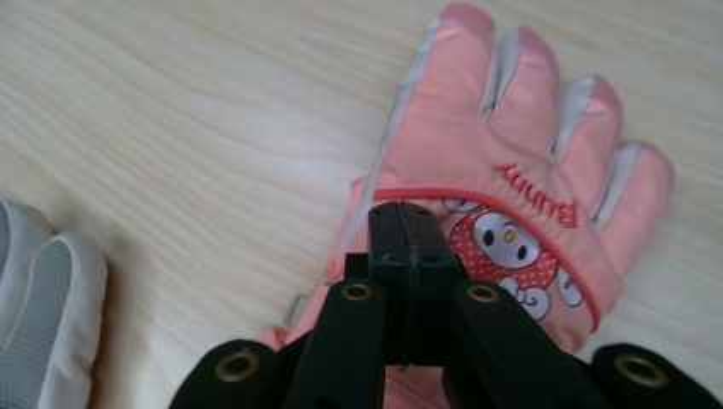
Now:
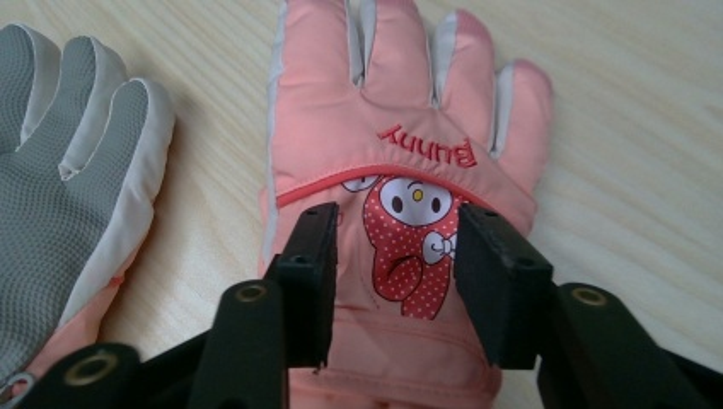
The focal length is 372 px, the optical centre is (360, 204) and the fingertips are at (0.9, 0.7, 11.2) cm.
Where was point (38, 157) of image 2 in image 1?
out of view
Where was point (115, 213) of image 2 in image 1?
[40, 403]
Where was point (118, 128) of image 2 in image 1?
[39, 299]
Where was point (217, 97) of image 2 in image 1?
[152, 233]
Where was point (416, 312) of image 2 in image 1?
out of view
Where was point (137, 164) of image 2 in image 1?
[64, 336]
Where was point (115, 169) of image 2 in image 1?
[37, 349]
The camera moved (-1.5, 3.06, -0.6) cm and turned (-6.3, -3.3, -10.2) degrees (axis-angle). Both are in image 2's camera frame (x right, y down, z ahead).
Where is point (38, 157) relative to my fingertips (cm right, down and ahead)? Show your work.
Match in image 1: out of view, so can't triangulate
Estimated depth: about 15.3 cm
Right of the camera: about -13.4 cm
Down from the camera: about -1.9 cm
Offset = (right, down, depth) - fingertips = (-13.4, -1.9, 15.3) - (0.9, 0.7, 11.2) = (-14.3, -2.6, 4.1) cm
Between the fingers? no
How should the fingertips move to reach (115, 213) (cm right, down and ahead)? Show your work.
Match in image 1: (40, 403)
Lens distortion: small
Corrected for the turn = (40, 403) rotated by (6.3, 3.3, 10.2) degrees = (64, 294)
Shift in y = 294 - 213 = 81 px
Pixels from centre = 294 - 204 = 90 px
Depth = (focal length * move down - pixels from centre * move ahead) / shift = (372 * 3.06 - 90 * (-0.6)) / 81 = (1138.32 - (-54)) / 81 = 1192.32 / 81 = 14.7 cm
Right of the camera = (x - centre x) * depth / focal length = (115 - 360) * 14.7 / 372 = -9.7 cm
Down from the camera = (y - centre y) * depth / focal length = (213 - 204) * 14.7 / 372 = 0.4 cm
Offset = (right, down, depth) - fingertips = (-9.7, 0.4, 14.7) - (0.9, 0.7, 11.2) = (-10.6, -0.3, 3.5) cm
Between the fingers? no
